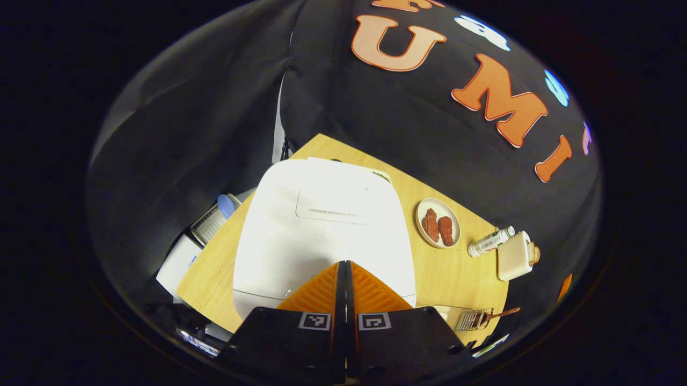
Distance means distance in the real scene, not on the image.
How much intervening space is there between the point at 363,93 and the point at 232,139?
650 millimetres

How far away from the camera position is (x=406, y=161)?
2.348ft

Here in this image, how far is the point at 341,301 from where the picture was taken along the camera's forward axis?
3.49 inches

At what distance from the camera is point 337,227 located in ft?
0.730

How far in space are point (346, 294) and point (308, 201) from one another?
16.3 centimetres

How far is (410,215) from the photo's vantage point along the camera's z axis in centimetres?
53.8

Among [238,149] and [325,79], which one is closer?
[325,79]

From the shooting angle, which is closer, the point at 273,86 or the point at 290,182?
the point at 290,182

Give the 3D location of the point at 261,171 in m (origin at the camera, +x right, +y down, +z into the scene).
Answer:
(-0.634, -0.210, 1.209)

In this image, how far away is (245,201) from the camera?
0.441 m

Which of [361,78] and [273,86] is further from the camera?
[273,86]

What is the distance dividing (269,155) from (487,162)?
1303 millimetres

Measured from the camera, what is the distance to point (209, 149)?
552 mm

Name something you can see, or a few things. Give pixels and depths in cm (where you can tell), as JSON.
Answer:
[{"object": "white rice cooker", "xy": [322, 225], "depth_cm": 21.8}, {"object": "toaster", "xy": [515, 255]}, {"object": "wooden table", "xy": [461, 279], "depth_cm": 40.5}, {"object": "metal chopstick holder", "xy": [475, 319]}, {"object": "wooden spoon", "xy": [504, 313]}]

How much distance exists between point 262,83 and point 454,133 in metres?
0.849

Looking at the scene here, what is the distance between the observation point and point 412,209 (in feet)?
1.832

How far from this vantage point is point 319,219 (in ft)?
0.733

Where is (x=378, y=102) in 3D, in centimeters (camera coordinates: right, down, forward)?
(13.8, -42.0, 58.4)
